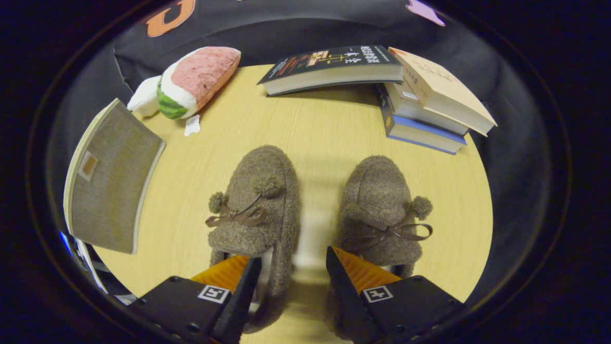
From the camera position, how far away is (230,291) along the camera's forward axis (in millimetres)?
60

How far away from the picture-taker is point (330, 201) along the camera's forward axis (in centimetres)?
20.1

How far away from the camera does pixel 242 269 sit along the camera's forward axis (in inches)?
3.69

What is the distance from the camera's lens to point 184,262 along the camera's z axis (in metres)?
0.152

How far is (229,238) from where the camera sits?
0.111 meters

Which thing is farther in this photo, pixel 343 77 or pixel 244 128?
pixel 244 128

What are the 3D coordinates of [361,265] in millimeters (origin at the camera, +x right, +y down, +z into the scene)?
(41, 77, 99)

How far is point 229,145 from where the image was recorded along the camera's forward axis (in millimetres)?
254

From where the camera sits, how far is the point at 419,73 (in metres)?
0.170

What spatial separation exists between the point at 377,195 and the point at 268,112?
251 mm

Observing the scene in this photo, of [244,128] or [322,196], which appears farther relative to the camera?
[244,128]

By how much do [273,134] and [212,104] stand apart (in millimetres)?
213

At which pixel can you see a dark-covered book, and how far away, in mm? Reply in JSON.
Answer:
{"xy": [335, 64], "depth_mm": 225}

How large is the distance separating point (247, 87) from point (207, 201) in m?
0.328

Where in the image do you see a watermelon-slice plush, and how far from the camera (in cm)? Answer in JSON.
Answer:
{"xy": [194, 82], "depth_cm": 22.6}

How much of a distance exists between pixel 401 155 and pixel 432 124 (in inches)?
3.70

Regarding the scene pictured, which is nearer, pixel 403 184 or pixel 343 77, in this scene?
pixel 403 184

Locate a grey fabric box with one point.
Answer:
[110,179]

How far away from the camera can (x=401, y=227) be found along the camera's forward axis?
116 millimetres

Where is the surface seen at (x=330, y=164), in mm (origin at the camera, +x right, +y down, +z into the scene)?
(34, -12, 229)
